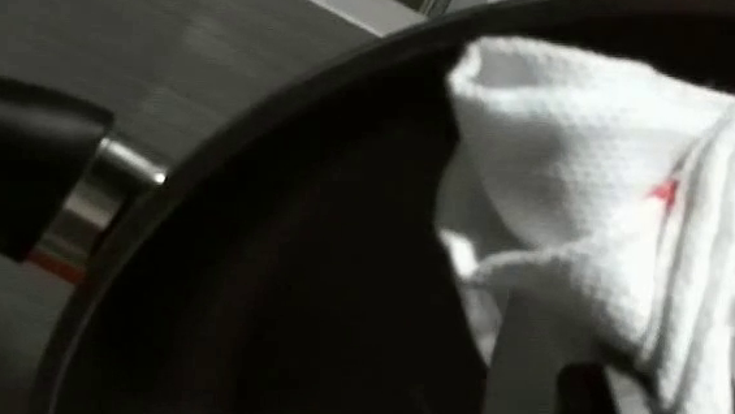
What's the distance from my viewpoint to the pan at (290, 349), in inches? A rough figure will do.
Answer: 11 in.
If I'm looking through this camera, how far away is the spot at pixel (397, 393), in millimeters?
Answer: 297 mm.
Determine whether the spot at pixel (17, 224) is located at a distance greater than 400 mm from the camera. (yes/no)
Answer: No.
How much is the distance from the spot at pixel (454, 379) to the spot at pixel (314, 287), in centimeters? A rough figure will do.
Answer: 5 cm.
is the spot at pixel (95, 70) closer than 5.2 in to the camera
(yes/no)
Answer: No.
